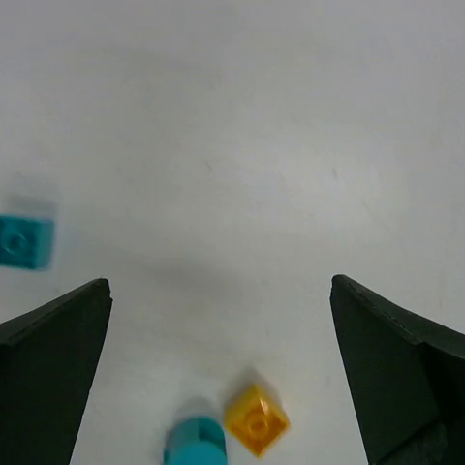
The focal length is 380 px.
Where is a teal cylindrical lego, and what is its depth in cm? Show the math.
Position in the image: (196, 441)
Edge pixels: (168, 440), (224, 440)
Span in pixels = 224 - 168 = 56 px
Real span ≈ 3.9 cm
Distance = focal length · real span / span in pixels = 380 · 3.9 / 56 = 26.5 cm
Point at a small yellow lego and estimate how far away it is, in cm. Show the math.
Position in the image: (256, 418)
Edge pixels: (235, 399), (276, 440)
Span in pixels = √((276 - 235)² + (440 - 399)²) = 58 px
Real span ≈ 3.7 cm
Distance = focal length · real span / span in pixels = 380 · 3.7 / 58 = 24.2 cm
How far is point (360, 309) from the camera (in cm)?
11.2
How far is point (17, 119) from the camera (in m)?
0.249
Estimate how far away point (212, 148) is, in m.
0.261
